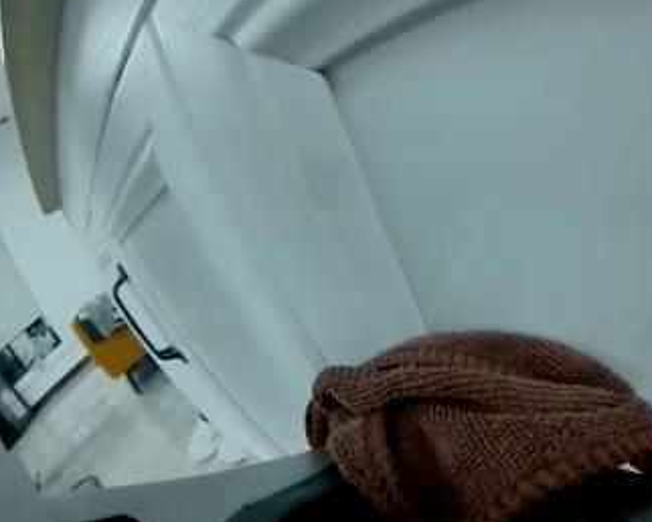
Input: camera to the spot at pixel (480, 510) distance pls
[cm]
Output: It's roughly 5.3 centimeters from the lens.
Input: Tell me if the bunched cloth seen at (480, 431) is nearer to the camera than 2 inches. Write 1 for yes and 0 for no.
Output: 0
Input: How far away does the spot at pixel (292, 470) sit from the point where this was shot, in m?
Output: Somewhere near 0.078 meters.
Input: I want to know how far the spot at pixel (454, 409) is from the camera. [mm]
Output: Approximately 71 millimeters.
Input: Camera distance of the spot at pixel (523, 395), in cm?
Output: I'd say 6.3 centimeters.
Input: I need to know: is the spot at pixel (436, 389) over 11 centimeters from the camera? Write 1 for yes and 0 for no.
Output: 0
